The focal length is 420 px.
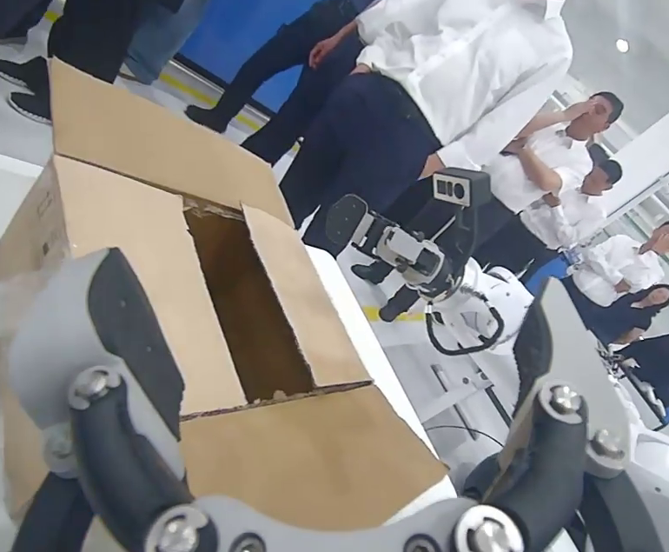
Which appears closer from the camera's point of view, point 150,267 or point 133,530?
point 133,530

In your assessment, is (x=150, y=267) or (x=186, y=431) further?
(x=150, y=267)

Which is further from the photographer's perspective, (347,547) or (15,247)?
(15,247)

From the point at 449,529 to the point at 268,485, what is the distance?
240 mm

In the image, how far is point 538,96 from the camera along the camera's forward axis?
1.126 m

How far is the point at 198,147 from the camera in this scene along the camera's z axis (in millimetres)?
490

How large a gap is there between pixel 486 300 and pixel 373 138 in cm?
80.1

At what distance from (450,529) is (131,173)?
40.6 cm

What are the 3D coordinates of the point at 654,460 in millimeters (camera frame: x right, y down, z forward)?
(368, 213, 466)

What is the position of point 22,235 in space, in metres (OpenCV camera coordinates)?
(-0.263, -0.034, 0.338)

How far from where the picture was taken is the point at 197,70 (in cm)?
248.7

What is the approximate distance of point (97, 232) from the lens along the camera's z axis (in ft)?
1.035

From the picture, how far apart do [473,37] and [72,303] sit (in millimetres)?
1247

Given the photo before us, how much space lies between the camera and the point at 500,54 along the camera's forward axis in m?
1.069

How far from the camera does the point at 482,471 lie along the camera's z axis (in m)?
1.957

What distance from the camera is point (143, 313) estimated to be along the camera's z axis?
10.5cm

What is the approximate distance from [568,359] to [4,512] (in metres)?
0.398

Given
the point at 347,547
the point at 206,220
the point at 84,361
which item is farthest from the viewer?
the point at 206,220

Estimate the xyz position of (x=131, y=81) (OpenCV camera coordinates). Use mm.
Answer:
(-1022, -980, 2016)

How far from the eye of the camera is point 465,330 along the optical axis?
53.8 cm

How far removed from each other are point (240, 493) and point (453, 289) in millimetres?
336

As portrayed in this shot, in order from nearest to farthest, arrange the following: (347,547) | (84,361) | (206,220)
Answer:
(347,547) → (84,361) → (206,220)

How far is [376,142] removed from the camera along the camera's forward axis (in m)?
1.182
